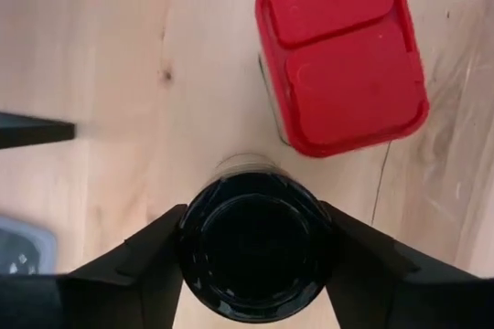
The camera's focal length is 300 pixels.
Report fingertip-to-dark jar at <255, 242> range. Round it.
1 inch.
